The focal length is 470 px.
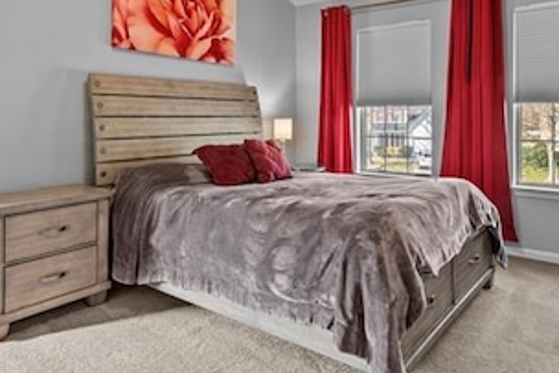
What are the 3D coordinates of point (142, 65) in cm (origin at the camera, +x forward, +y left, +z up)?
(384, 112, 102)

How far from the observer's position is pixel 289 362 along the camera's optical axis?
2475 millimetres

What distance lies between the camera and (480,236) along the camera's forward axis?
125 inches

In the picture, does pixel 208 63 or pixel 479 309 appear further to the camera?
pixel 208 63

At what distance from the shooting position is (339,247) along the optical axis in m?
2.19

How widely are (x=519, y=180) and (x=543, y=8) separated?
58.6 inches

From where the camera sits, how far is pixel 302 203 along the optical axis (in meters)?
2.55

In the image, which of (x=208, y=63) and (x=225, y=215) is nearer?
(x=225, y=215)

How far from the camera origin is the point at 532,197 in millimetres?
3925

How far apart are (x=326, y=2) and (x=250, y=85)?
130 centimetres

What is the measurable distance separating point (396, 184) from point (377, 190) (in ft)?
0.78

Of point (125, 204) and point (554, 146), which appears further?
point (554, 146)

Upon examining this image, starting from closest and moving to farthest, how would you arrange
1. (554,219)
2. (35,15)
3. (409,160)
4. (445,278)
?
(445,278) < (35,15) < (554,219) < (409,160)

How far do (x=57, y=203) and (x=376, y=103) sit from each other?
3.15m

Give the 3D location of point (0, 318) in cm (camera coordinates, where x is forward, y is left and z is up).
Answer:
(275, 148, -68)

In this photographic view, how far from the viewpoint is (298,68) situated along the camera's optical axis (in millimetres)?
5332

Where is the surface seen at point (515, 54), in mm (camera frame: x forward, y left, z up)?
(3820, -2061, 1156)

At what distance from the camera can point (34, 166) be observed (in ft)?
10.8

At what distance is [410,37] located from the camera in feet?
14.6

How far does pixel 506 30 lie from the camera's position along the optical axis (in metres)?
3.82

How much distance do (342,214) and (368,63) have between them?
2.93 m

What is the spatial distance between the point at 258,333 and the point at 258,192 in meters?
0.80

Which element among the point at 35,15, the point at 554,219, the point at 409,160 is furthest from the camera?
the point at 409,160
